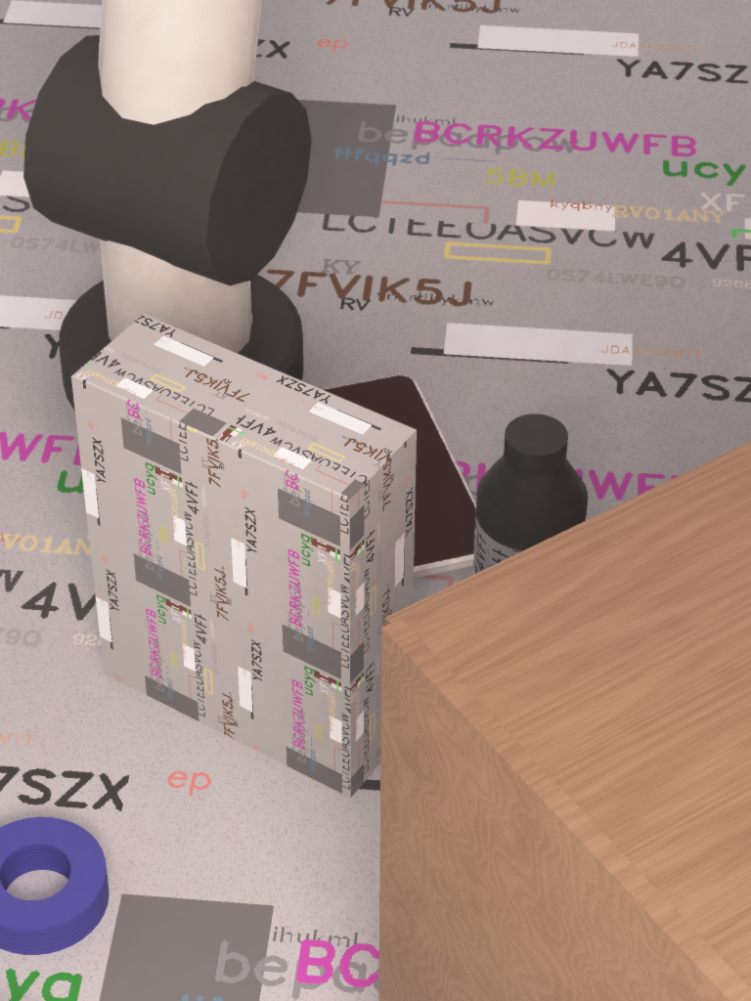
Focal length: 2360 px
### Depth of the box at (x=245, y=544) from the viewer?
104.6 cm

### Tell me how far into the scene the spot at (x=83, y=471) sits, measured from the camera.
108.3 cm

### Estimate how far from the lens the spot at (x=349, y=195) is.
147.4 cm

### How far off is the spot at (x=18, y=13) from the box at (x=245, y=544)?
70.7 cm

### Who's farther from the camera here, the spot at (x=265, y=532) or the spot at (x=18, y=13)?
the spot at (x=18, y=13)

### What depth would a depth sensor at the camera report for the spot at (x=132, y=92)?
118.8 cm

